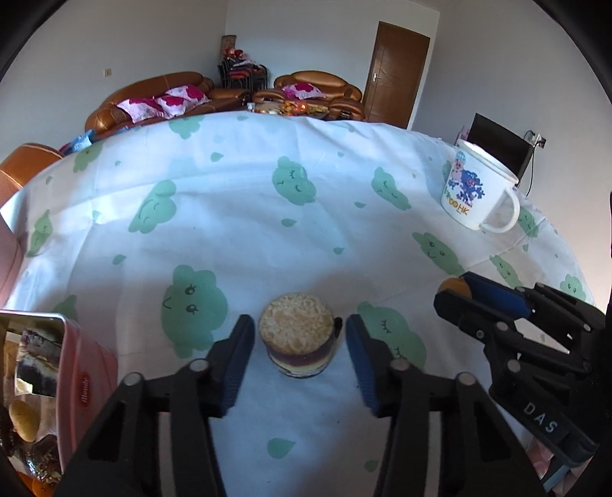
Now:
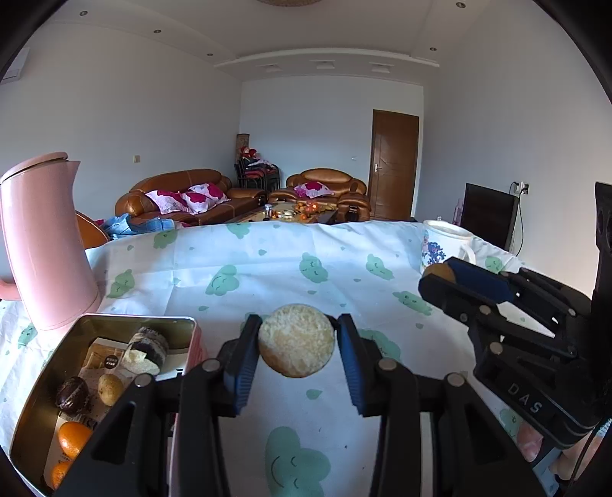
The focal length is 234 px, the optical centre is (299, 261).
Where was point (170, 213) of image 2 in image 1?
[142, 121]
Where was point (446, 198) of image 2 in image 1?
[449, 122]
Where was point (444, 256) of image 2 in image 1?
[481, 195]
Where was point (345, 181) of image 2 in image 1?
[339, 85]
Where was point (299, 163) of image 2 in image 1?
[292, 66]
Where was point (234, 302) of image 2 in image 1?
[163, 244]
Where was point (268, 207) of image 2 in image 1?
[251, 105]
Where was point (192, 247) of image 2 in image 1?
[118, 161]
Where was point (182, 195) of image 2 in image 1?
[157, 100]
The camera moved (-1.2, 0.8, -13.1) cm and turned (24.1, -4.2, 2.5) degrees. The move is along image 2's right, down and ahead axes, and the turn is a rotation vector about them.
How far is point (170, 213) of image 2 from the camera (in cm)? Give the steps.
Same point in image 1: (142, 121)
Lens distortion: too large to triangulate
Depth ≈ 191.0 cm
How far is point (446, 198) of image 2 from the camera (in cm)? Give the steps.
Same point in image 1: (449, 122)
Lens distortion: too large to triangulate
Depth ≈ 262.1 cm
